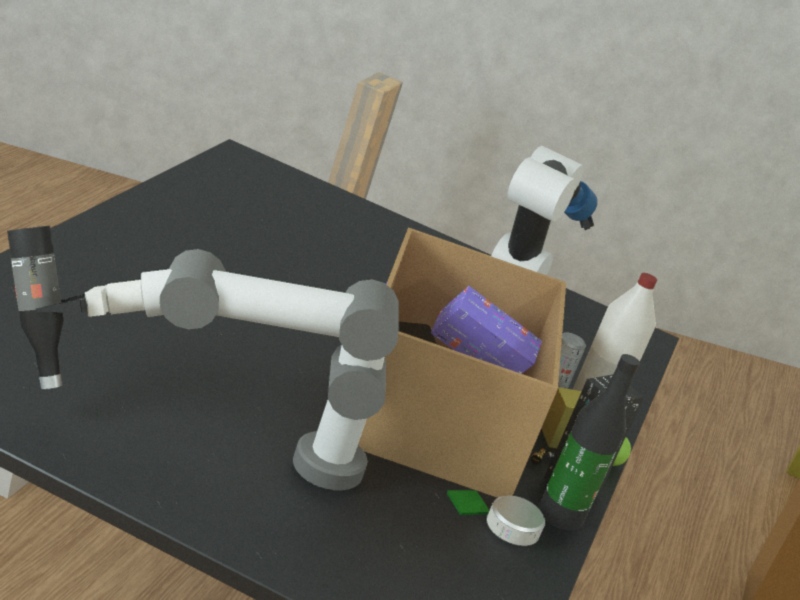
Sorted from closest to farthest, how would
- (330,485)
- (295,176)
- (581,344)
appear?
(330,485) < (581,344) < (295,176)

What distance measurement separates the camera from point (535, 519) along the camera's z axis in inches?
77.55

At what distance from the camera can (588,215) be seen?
9.383 feet

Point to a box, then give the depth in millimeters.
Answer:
[486,332], 2186 millimeters

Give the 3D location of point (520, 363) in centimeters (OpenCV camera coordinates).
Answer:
(20.7, 10.9, 220.9)

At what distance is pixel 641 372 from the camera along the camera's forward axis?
2.595m

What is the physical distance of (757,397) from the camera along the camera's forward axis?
4765 mm

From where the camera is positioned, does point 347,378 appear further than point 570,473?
No

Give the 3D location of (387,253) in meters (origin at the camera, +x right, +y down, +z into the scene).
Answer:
(-0.026, -0.098, 2.724)

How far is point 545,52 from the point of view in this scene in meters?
4.541

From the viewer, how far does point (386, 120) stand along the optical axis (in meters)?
3.740

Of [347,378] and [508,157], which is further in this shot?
[508,157]

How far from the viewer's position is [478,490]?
2054mm

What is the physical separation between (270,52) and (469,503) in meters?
2.871

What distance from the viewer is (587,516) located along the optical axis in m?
2.084

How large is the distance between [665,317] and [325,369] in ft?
9.884

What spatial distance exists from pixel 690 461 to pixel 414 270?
2.155 metres

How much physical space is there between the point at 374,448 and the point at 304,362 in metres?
0.259
